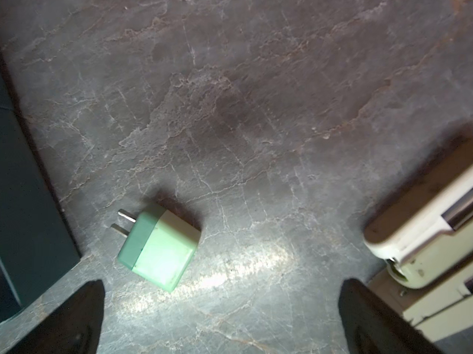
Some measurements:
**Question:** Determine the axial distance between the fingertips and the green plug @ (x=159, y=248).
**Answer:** 6.3 centimeters.

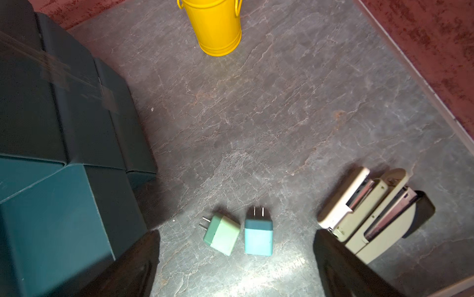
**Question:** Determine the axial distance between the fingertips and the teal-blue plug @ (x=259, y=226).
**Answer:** 10.6 centimeters.

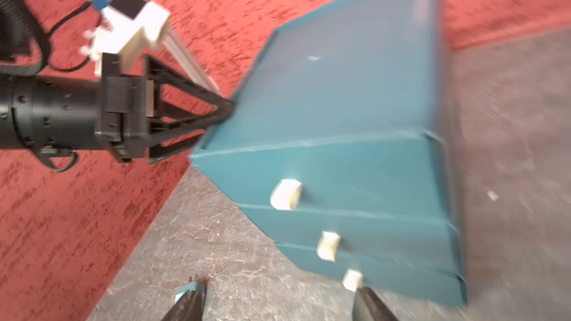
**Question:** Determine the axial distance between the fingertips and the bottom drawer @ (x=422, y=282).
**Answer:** 9.7 centimeters.

